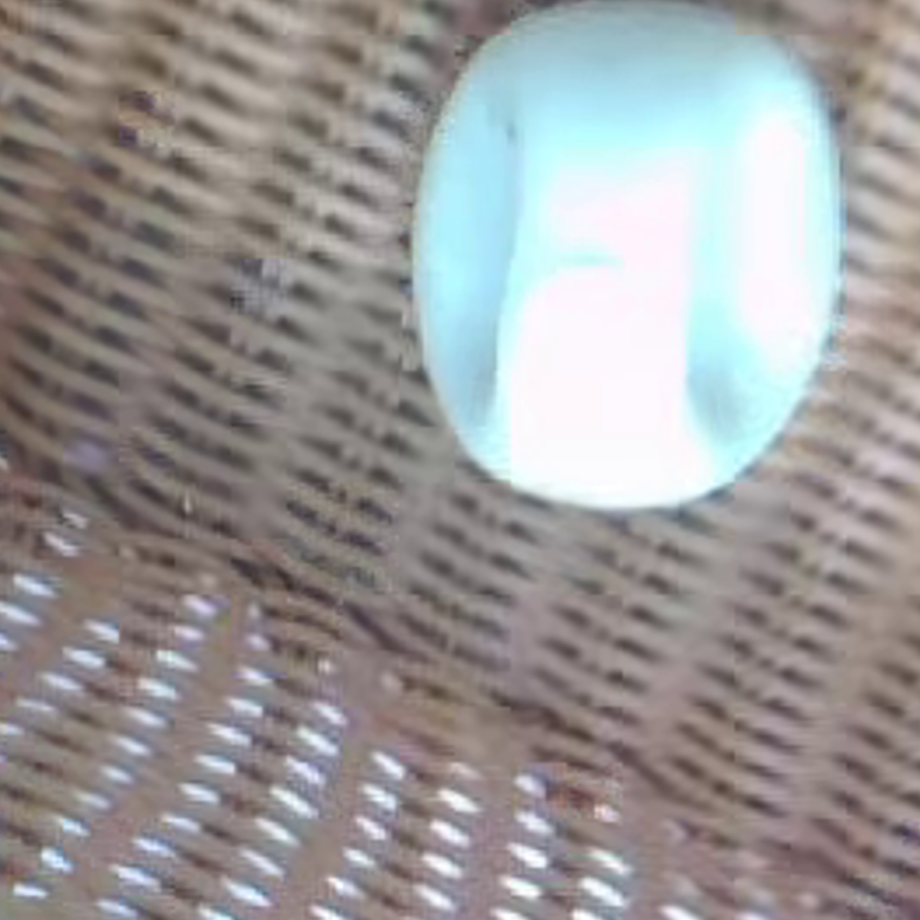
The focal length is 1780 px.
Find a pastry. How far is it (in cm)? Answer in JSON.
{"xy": [624, 306], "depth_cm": 20.6}
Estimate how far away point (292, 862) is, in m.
0.228
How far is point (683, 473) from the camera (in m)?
0.219
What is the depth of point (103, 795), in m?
0.225
